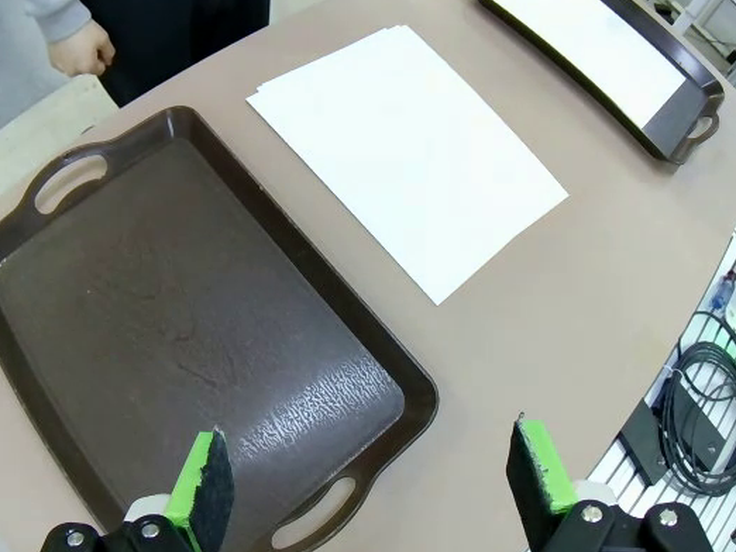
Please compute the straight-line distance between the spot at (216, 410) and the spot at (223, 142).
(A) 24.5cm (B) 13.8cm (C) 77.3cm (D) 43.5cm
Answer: A
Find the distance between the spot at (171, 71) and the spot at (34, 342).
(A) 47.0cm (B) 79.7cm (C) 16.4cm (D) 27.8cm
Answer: A
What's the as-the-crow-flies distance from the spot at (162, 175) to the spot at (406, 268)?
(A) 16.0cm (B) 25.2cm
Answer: B
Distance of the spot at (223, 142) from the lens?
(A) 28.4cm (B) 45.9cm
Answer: B
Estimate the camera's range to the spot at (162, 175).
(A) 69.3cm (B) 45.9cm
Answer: B
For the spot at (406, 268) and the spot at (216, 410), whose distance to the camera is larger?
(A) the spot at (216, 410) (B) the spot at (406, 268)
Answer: B
